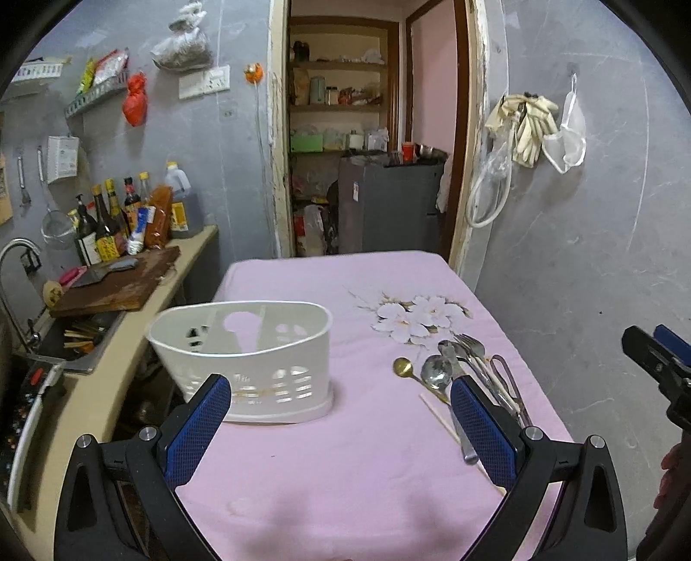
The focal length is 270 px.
the point at column 527, row 278 depth from viewpoint = 775 millimetres.
the point at column 232, row 435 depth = 259 millimetres.
measured depth of the caddy at column 242, row 358 = 207 millimetres.
depth reading for the point at column 288, row 351 = 215 millimetres.
the caddy at column 242, row 358 distance from the point at column 232, row 435 = 126 millimetres.
the point at column 144, row 409 distance from viewpoint = 590 millimetres.
